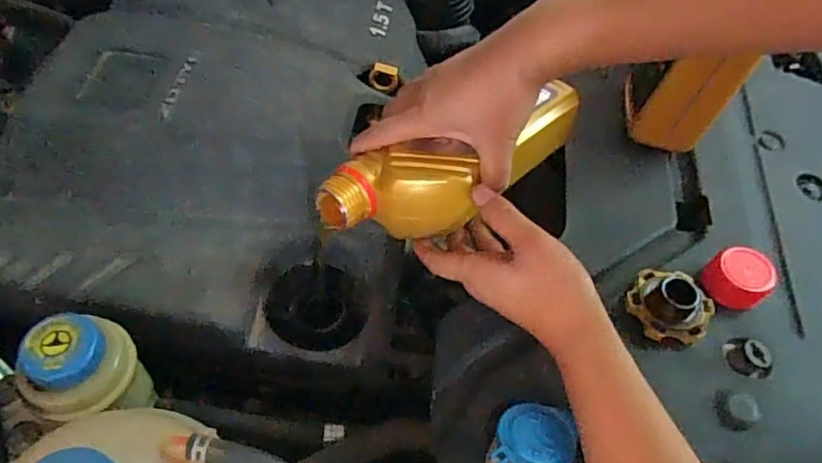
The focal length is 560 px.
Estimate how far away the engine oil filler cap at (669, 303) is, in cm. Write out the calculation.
Edges: (624, 308), (715, 308)
Real size ≈ 7.1 cm
Size in pixels = 715 - 624 = 91 px
Depth = focal length × real size / size in pixels = 560 × 7.1 / 91 = 43.7 cm
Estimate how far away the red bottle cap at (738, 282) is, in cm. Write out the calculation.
Edges: (714, 303), (767, 255)
Real size ≈ 5.7 cm
Size in pixels = √((767 - 714)² + (303 - 255)²) = 72 px
Depth = focal length × real size / size in pixels = 560 × 5.7 / 72 = 44.3 cm
